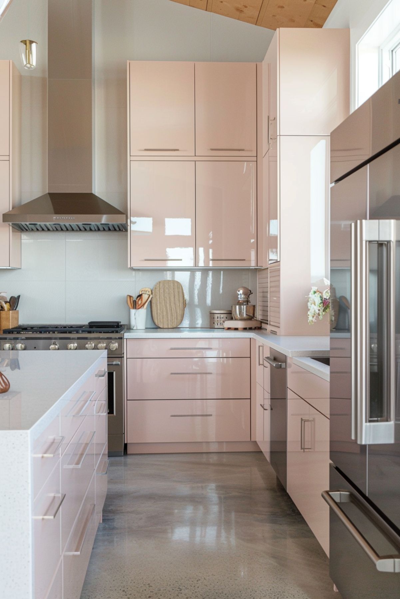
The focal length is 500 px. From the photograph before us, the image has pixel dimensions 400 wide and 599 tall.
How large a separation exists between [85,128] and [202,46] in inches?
48.8

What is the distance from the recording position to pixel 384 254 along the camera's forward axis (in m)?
1.19

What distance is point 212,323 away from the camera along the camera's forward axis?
13.0ft

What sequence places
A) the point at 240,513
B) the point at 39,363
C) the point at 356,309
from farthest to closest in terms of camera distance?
the point at 240,513, the point at 39,363, the point at 356,309

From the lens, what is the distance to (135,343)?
347 centimetres

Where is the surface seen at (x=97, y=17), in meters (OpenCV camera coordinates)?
(-0.83, -2.29, 4.04)

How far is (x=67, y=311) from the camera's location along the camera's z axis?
13.3ft

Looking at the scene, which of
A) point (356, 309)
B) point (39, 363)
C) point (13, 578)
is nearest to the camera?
point (13, 578)

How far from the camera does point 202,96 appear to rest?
12.1 feet

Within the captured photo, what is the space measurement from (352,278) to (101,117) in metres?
3.29

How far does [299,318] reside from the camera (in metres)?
3.21

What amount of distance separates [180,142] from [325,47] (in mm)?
1159

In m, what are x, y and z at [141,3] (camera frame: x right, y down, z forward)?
(-0.48, -2.43, 4.07)

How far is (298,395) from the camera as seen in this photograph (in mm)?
2264

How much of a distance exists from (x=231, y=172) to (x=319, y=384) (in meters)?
2.22

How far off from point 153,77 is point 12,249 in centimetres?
166

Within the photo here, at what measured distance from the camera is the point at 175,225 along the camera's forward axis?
12.1ft

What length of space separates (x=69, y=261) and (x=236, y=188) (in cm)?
148

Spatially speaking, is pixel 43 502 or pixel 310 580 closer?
pixel 43 502

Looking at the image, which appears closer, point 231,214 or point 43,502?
point 43,502

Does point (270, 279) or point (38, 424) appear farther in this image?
point (270, 279)

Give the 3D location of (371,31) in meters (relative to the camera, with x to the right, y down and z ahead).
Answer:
(0.99, -1.55, 2.88)

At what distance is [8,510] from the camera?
3.20 feet
